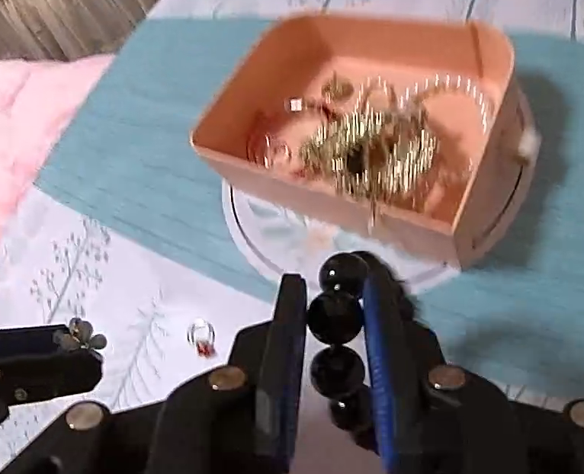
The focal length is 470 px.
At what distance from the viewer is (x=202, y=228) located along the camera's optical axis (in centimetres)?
30.7

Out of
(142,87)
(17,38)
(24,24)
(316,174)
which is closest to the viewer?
(316,174)

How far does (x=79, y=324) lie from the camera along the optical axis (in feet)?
0.649

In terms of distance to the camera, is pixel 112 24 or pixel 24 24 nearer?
pixel 112 24

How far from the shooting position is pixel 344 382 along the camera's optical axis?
12.5 cm

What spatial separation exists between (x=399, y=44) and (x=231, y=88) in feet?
0.379

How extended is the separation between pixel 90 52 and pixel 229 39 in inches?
59.79

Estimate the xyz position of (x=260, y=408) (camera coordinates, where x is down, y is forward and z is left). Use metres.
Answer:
(0.029, 0.075, 0.006)

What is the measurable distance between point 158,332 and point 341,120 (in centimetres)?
17.4

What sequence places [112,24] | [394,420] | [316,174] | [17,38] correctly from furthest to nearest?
[17,38] → [112,24] → [316,174] → [394,420]

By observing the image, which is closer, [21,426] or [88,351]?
[88,351]

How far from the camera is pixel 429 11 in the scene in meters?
0.315

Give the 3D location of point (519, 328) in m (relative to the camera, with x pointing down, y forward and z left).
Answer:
(0.047, 0.203, -0.108)

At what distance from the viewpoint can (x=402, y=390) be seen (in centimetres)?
7.5

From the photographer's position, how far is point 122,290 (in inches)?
12.32

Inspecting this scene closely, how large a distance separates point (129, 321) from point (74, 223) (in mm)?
120

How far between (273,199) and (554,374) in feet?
0.614

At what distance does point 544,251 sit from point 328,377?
14.9 cm

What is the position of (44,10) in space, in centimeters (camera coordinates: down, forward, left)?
(-81.7, 144.5, 97.4)

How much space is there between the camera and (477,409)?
0.068 meters

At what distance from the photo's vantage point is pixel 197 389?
76 millimetres

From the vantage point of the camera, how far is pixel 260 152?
12.32 inches
